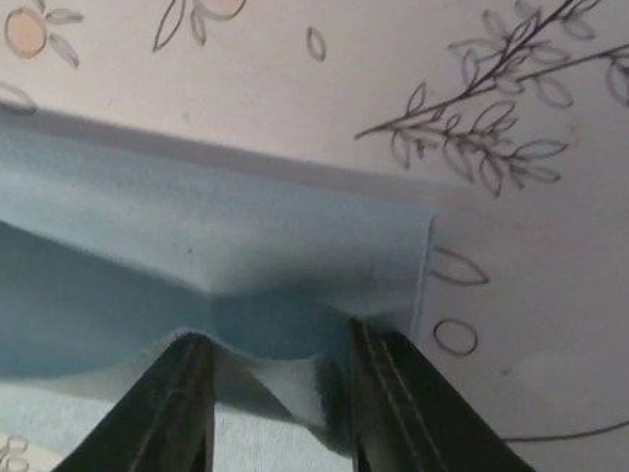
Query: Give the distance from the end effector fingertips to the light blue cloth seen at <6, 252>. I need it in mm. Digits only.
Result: 58
